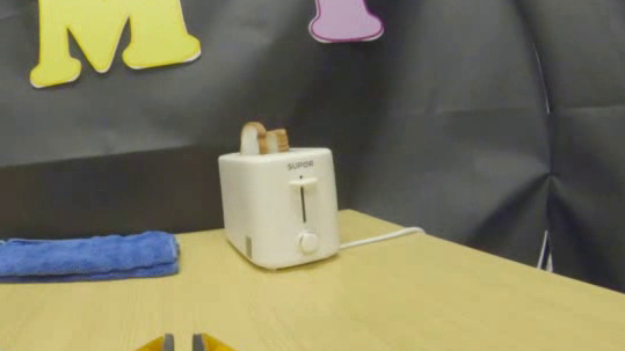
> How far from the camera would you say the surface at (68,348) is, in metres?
Somewhere near 0.256 m.
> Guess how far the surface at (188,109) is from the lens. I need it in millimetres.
642 mm from the camera.
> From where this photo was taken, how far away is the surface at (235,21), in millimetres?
648 mm, roughly.
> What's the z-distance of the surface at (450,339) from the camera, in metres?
The surface at (450,339) sits about 0.289 m away.
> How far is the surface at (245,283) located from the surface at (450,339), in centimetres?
Looks like 26.3 cm.
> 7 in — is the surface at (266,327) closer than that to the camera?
No
